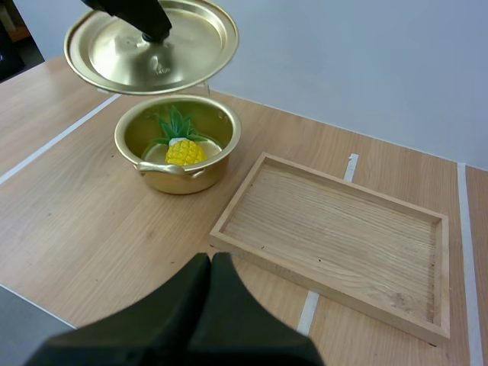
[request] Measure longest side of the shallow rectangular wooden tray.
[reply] ~26.0 centimetres
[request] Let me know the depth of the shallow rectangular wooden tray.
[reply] ~38.0 centimetres
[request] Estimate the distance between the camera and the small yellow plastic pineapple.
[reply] ~38.3 centimetres
